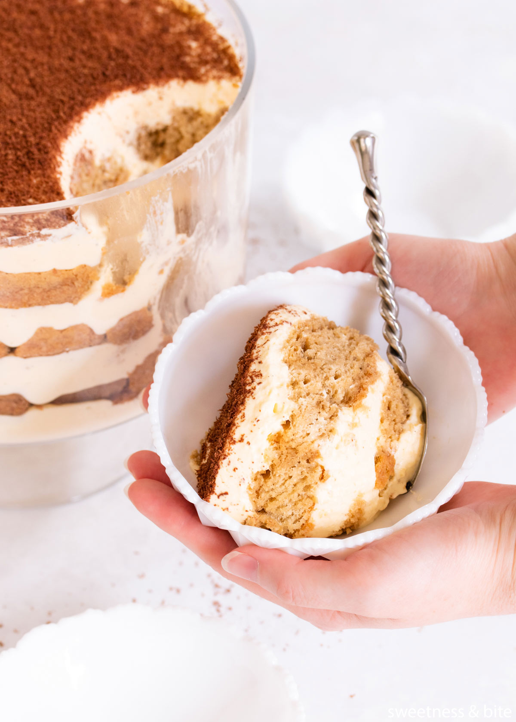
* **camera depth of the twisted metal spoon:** 40.5 cm
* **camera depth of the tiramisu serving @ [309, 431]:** 36.4 cm
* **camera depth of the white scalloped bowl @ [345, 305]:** 41.6 cm
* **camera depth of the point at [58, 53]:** 48.2 cm
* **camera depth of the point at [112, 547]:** 47.5 cm
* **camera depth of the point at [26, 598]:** 45.6 cm
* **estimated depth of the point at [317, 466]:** 36.1 cm
